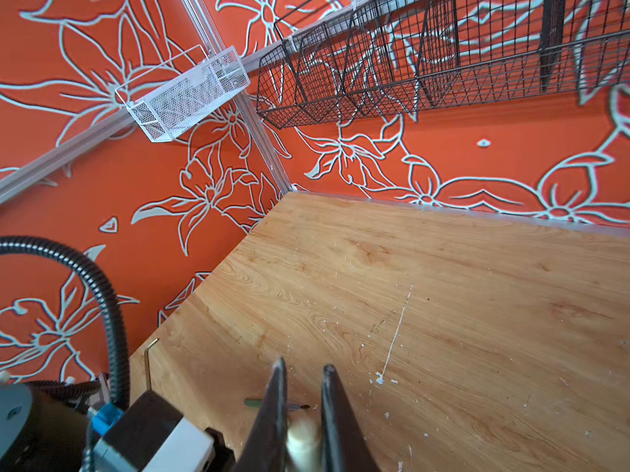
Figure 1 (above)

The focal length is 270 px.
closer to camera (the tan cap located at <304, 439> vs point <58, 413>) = the tan cap located at <304, 439>
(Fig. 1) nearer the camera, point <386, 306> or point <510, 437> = point <510, 437>
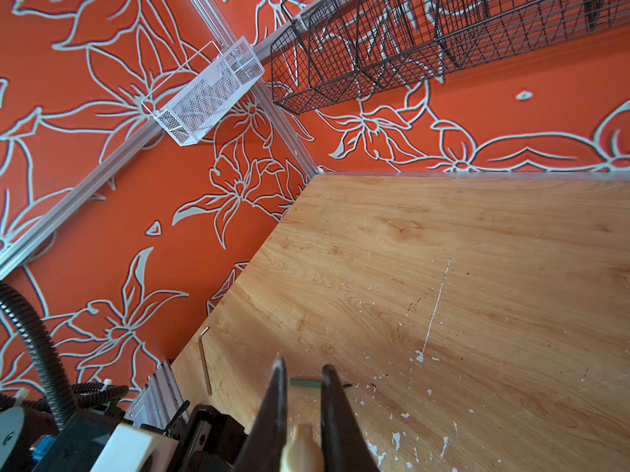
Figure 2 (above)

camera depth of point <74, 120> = 547 mm
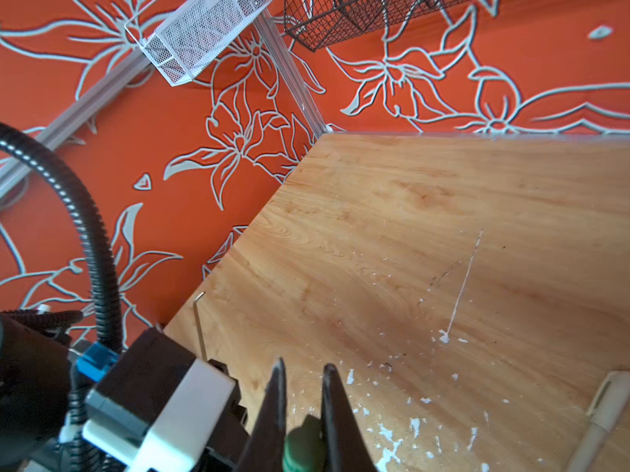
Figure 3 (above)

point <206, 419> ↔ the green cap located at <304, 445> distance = 51 mm
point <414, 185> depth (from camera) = 541 mm
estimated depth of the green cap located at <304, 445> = 72 mm
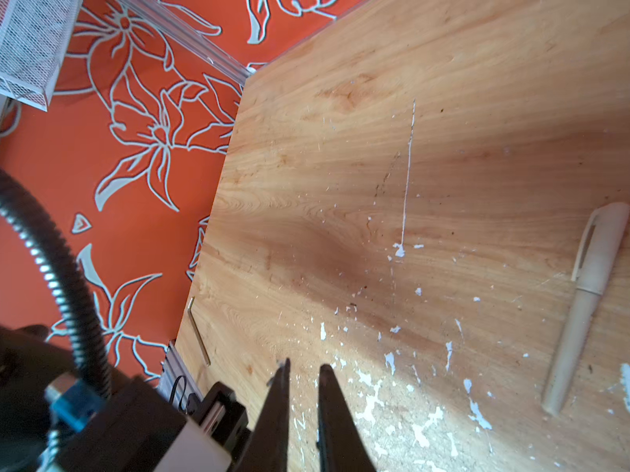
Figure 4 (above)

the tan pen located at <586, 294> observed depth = 184 mm
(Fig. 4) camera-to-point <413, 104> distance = 321 mm
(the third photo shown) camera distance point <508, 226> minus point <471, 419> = 99 mm
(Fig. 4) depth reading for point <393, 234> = 305 mm
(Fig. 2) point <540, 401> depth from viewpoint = 318 mm
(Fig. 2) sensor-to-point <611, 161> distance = 437 mm
